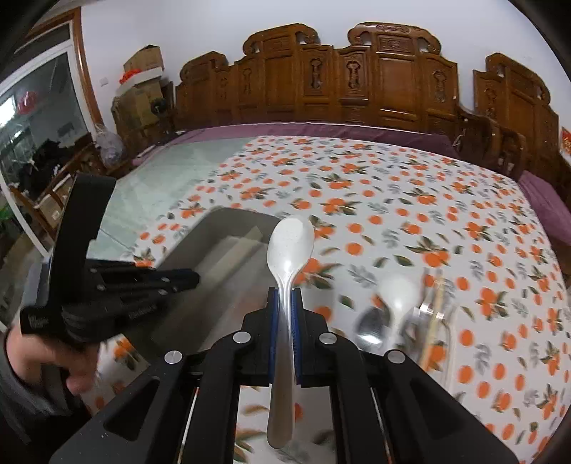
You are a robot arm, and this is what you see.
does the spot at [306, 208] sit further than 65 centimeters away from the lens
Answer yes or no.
No.
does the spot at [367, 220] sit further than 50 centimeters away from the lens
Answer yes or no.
No.
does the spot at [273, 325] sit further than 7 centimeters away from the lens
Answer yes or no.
Yes.
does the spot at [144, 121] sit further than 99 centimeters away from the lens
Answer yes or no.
Yes.
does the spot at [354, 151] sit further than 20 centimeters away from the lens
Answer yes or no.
Yes.
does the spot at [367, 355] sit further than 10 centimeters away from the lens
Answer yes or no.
No.
